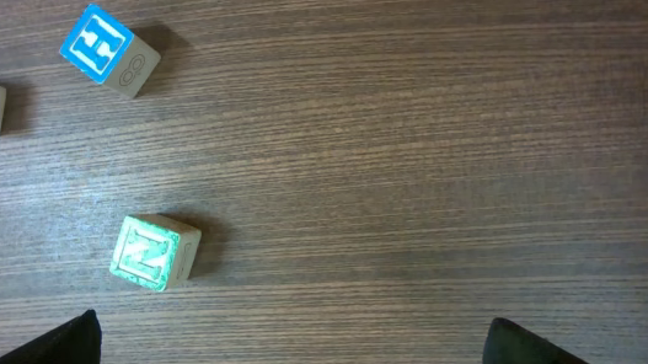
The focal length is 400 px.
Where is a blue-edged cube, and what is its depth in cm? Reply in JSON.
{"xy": [103, 48], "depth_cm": 19.2}
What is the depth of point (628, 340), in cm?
18.9
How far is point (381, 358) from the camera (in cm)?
20.3
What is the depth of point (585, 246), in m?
0.192
